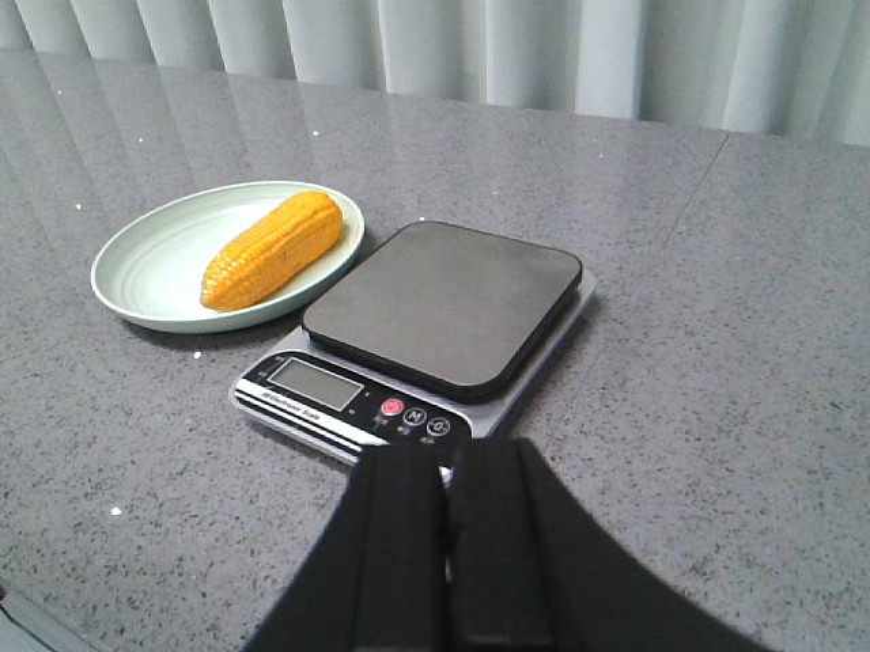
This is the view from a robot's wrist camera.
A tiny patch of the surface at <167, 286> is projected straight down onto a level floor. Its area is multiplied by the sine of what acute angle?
86 deg

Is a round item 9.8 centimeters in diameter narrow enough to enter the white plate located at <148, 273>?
yes

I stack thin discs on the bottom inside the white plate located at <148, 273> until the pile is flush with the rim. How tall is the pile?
2.4 centimeters

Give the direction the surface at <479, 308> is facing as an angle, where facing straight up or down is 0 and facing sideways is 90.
1 deg

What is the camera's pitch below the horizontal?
37 deg

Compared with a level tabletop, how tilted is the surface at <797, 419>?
0 deg

